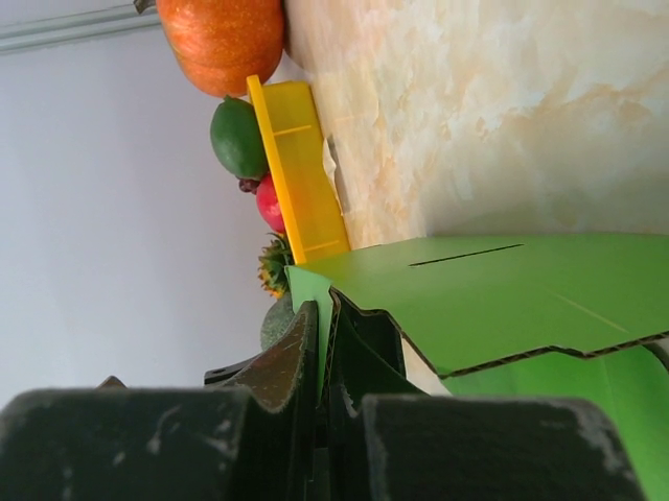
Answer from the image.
### I'd like to know the distance between point (538, 171) and point (629, 49). Answer in cm. Leave out the unit.
5

### What is the true 3D distance from point (470, 165) to point (537, 126) in cm? Leave out the unit.
4

### Which is nearer to us in this shot, point (629, 49) or point (470, 165)?
point (629, 49)

### Check which of point (26, 257) and point (538, 171) is farther from the camera.
point (26, 257)

### depth from camera for point (224, 179)
Answer in cm. Leave out the unit.
74

